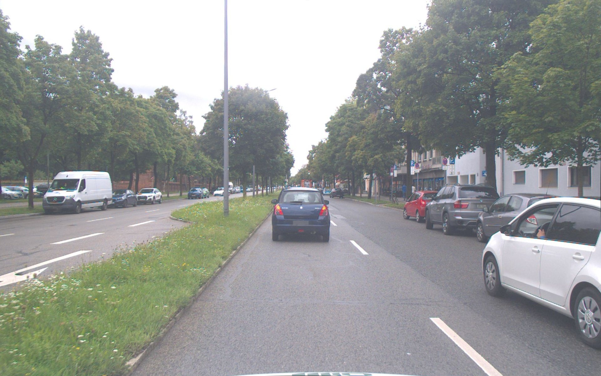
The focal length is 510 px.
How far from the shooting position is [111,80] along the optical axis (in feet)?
135

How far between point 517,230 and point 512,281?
0.82 meters

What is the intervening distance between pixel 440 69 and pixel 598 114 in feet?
23.7

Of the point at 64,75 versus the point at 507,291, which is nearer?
the point at 507,291

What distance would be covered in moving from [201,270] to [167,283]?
45.3 inches

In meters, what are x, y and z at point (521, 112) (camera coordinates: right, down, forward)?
(6.87, -2.21, 16.06)

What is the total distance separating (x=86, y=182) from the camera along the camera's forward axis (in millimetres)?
32648

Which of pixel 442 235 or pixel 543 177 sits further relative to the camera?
pixel 543 177

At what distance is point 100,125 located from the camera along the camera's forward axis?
3869 cm

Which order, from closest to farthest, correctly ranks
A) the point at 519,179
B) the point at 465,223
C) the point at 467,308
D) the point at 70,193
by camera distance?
the point at 467,308 < the point at 465,223 < the point at 70,193 < the point at 519,179

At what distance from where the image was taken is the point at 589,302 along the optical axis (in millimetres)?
5166

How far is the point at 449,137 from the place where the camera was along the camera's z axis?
2297cm

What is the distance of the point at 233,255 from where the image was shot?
1060 centimetres

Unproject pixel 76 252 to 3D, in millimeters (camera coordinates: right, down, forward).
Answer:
(-5187, 1456, 11469)

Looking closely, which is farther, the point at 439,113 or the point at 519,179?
the point at 519,179

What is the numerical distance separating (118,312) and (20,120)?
27.7 metres

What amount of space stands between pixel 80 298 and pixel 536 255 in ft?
17.2

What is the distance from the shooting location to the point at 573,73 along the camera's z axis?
17.1 meters

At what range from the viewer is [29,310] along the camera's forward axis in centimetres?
424

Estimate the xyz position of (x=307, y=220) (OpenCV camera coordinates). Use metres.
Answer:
(0.05, 0.92, 13.62)

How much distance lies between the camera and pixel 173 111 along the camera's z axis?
61.2m

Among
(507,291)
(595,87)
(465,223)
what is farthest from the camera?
(465,223)

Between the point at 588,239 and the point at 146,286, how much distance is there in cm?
508
